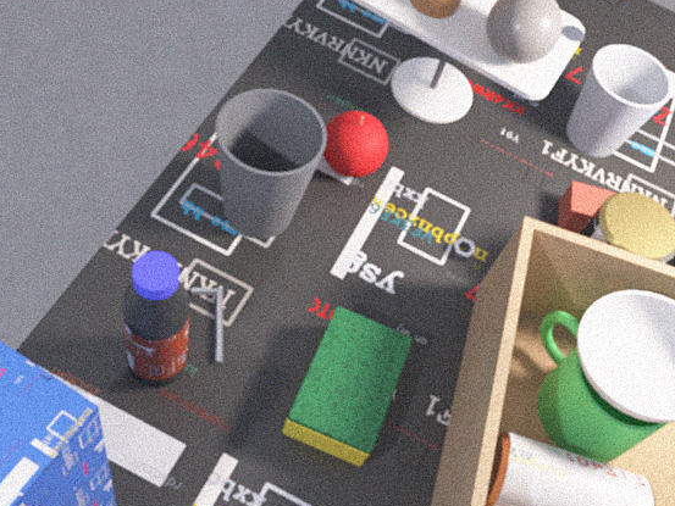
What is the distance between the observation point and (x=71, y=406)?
422 mm

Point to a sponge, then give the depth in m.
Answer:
[348, 387], 0.644 m

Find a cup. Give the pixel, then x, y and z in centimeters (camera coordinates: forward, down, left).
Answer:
(267,146), at (73.6, -9.5, 6.2)

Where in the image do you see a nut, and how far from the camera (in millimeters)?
(466,246), 776 millimeters

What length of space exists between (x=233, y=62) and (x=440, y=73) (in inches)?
41.43

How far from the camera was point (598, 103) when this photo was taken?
2.661 feet

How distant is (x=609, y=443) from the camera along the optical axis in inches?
25.35

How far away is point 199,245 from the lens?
730 millimetres

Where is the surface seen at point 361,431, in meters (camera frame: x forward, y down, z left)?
(0.627, 0.136, -0.019)

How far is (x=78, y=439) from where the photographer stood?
427mm

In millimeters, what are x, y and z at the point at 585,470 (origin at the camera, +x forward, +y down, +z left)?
(611, 163, -186)

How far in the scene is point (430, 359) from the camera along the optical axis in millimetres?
712

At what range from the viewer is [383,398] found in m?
0.644

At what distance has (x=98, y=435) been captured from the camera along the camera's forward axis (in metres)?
0.455

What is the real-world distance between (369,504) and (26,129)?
125.7 cm

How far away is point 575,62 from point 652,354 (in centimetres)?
42.3

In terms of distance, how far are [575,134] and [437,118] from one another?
15.0 centimetres
